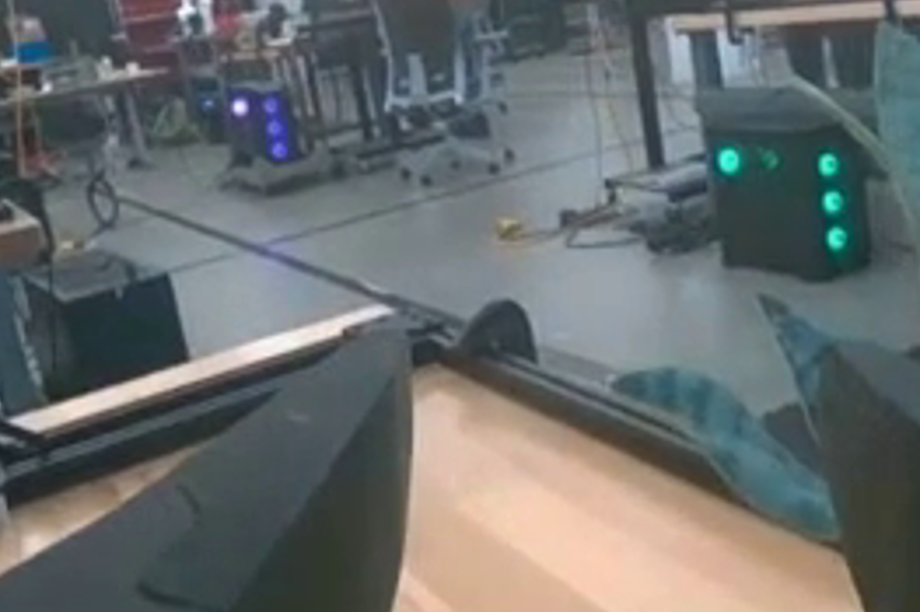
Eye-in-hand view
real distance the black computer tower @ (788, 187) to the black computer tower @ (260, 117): 105 inches
